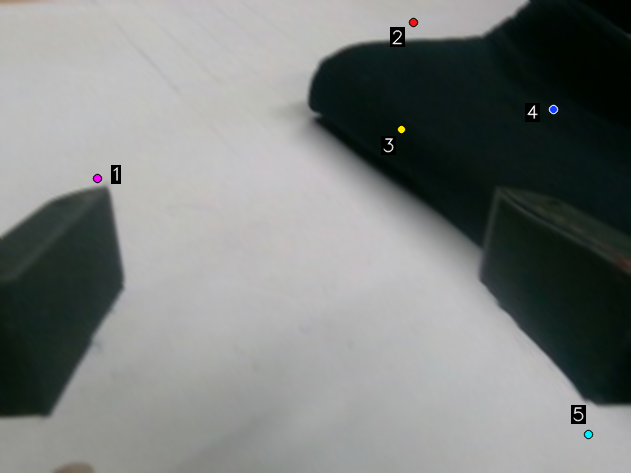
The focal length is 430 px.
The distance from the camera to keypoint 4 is 29.6 cm.
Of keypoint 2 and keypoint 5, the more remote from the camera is keypoint 2.
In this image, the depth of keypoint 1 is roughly 18.5 cm.
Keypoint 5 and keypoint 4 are 21.9 cm apart.
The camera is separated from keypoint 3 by 22.1 cm.
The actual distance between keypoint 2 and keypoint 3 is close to 25.4 cm.
